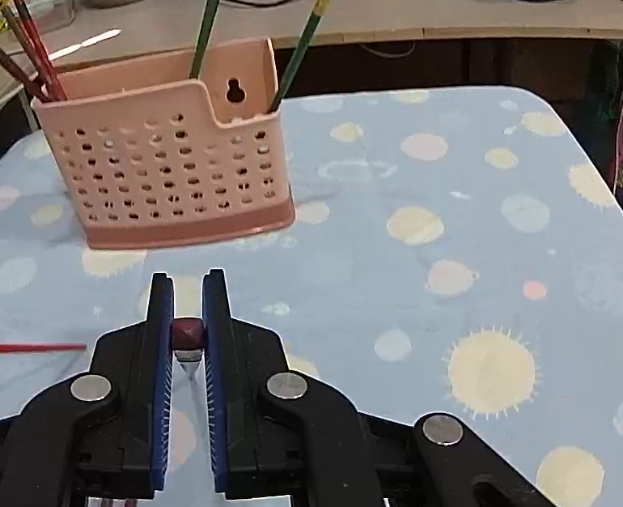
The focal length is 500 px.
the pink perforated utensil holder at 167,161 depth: 35.6 centimetres
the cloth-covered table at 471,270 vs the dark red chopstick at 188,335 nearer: the dark red chopstick
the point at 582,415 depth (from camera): 28.0 centimetres
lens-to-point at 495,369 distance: 31.2 centimetres
